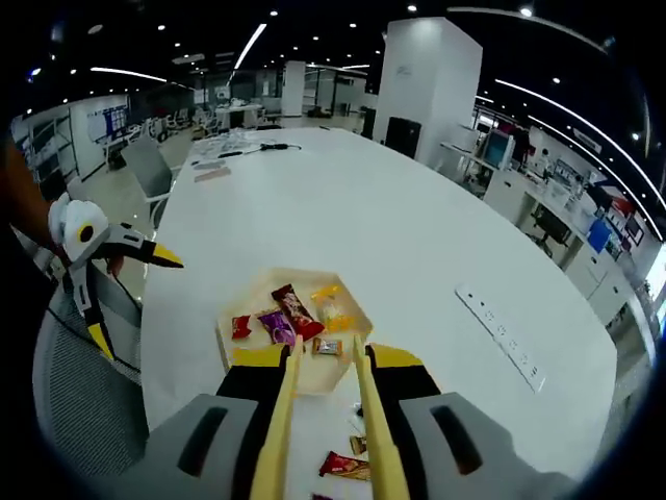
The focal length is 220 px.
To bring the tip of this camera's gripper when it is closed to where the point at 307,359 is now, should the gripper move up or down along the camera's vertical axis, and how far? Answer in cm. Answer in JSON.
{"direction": "down", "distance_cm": 9.0}

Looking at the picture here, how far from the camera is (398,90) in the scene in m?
2.338

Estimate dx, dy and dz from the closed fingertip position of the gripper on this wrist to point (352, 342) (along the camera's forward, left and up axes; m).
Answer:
(0.163, -0.020, -0.074)

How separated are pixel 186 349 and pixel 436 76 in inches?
121.28

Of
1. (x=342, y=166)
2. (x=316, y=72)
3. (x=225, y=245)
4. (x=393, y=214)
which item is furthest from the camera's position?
(x=316, y=72)

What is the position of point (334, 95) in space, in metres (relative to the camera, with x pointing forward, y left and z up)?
(5.231, -0.136, 4.517)

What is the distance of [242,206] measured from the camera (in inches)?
21.87

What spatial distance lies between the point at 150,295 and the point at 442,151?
3.234 meters

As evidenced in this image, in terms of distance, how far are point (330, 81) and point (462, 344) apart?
23.239ft

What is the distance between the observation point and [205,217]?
506 mm

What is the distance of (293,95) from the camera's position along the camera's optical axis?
197.39 inches

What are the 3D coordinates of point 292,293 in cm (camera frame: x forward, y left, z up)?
(33.7, 5.8, -6.6)

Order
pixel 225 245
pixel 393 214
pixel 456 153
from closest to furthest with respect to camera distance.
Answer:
pixel 225 245 → pixel 393 214 → pixel 456 153

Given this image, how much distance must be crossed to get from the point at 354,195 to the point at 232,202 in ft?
1.190

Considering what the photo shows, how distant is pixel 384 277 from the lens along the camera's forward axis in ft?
1.332

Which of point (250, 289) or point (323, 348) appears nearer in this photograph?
point (323, 348)

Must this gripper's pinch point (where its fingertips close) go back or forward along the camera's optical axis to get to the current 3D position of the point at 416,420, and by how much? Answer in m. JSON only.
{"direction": "back", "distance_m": 0.080}

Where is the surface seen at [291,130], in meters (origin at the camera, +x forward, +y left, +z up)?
(1.455, 0.284, 0.899)

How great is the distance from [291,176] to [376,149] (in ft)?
2.259

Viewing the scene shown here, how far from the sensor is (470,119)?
7.687ft

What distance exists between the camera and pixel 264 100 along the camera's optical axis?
191.65 inches

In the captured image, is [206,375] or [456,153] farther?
[456,153]

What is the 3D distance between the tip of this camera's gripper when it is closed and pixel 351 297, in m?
0.198

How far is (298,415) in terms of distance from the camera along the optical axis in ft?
0.696

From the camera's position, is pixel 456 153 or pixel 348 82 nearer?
pixel 456 153

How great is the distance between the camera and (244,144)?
1.017 metres

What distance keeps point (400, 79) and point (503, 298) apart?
10.287 ft
